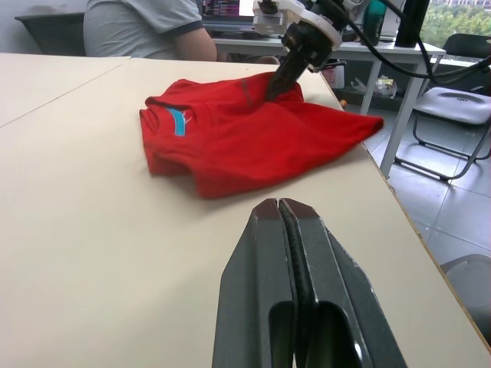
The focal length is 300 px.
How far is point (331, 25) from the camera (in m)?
0.34
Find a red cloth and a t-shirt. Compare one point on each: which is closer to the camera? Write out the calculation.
Red cloth: at (242, 143), depth ≈ 27.6 cm
T-shirt: at (136, 28), depth ≈ 87.5 cm
Comparison: 27.6 < 87.5
Closer: red cloth
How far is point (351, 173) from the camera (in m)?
0.26
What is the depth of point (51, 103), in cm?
40.9
